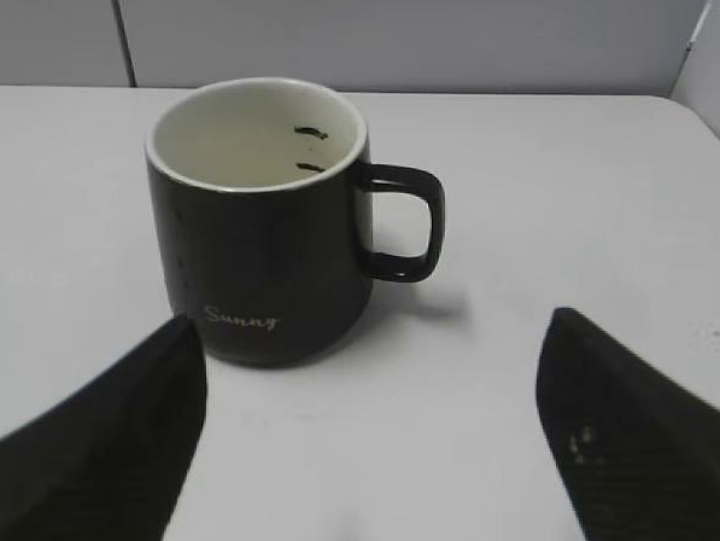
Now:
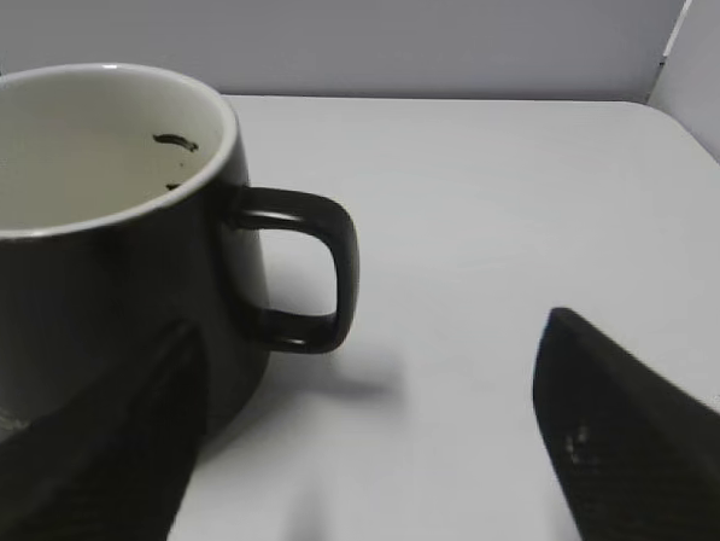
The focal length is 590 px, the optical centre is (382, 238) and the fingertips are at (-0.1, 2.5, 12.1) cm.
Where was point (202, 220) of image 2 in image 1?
[342, 189]
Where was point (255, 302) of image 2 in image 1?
[366, 247]
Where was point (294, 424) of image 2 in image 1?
[390, 337]
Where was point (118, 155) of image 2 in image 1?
[268, 142]
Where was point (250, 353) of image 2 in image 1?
[364, 280]
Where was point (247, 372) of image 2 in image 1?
[358, 296]
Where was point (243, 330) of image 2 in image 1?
[361, 262]
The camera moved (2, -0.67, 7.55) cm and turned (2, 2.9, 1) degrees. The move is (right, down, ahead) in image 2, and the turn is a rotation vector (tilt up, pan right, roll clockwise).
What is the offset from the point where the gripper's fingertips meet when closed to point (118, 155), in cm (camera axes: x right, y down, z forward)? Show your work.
Match in image 1: (268, 142)
Lens distortion: small
Without the rotation = (268, 142) rotated by (-2, -2.9, -1) degrees = (236, 164)
Disparity in x = 236 − 118 = 118 px
Pixels from centre = 236 − 382 = -146 px
Depth = (focal length × move right − pixels from centre × move ahead) ÷ disparity = (590 × 2 − (-146) × 7.55) ÷ 118 = (1180 − (-1102.3)) ÷ 118 = 2282.3 ÷ 118 = 19.3 cm
Right of the camera = (x − centre x) × depth ÷ focal length = (118 − 382) × 19.3 ÷ 590 = -8.6 cm
Down from the camera = (y − centre y) × depth ÷ focal length = (155 − 238) × 19.3 ÷ 590 = -2.7 cm
From the fingertips = (right, down, depth) − fingertips = (-8.6, -2.7, 19.3) − (-0.1, 2.5, 12.1) = (-8.5, -5.2, 7.2) cm
Between the fingers? no
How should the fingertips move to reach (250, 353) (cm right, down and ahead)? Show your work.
Match in image 1: (364, 280)
Lens distortion: small
Without the rotation = (364, 280) rotated by (-2, -2.9, -1) degrees = (335, 301)
Disparity in x = 335 − 250 = 85 px
Pixels from centre = 335 − 382 = -47 px
Depth = (focal length × move right − pixels from centre × move ahead) ÷ disparity = (590 × 2 − (-47) × 7.55) ÷ 85 = (1180 − (-354.85)) ÷ 85 = 1534.85 ÷ 85 = 18.1 cm
Right of the camera = (x − centre x) × depth ÷ focal length = (250 − 382) × 18.1 ÷ 590 = -4.0 cm
Down from the camera = (y − centre y) × depth ÷ focal length = (353 − 238) × 18.1 ÷ 590 = 3.5 cm
From the fingertips = (right, down, depth) − fingertips = (-4.0, 3.5, 18.1) − (-0.1, 2.5, 12.1) = (-3.9, 1.0, 6.0) cm
Between the fingers? no
